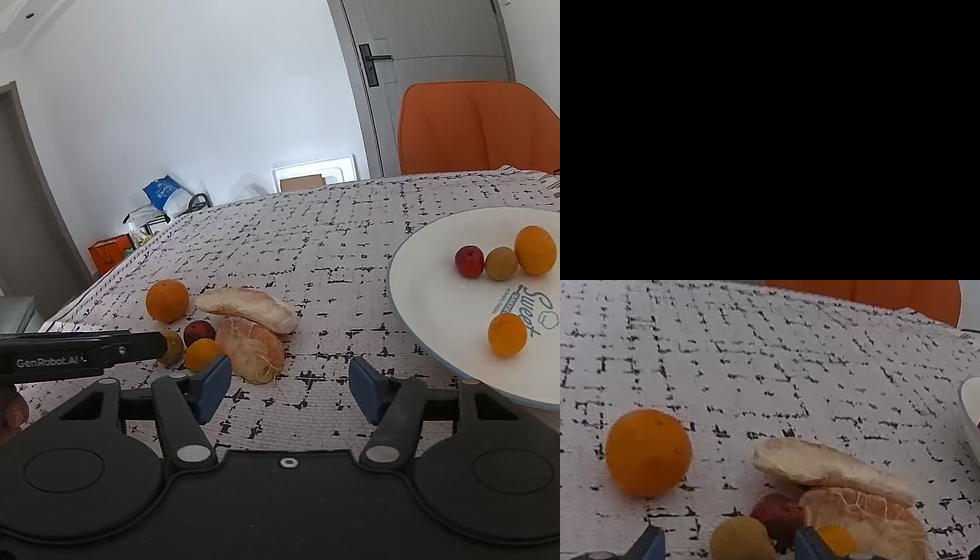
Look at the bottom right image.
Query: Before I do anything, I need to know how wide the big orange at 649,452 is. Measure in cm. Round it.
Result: 4 cm
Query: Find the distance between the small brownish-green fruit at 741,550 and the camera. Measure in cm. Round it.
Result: 17 cm
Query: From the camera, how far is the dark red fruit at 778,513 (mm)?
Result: 193 mm
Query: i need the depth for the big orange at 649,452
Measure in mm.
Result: 193 mm
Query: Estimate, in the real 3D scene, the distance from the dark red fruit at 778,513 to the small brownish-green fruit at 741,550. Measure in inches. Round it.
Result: 1 in
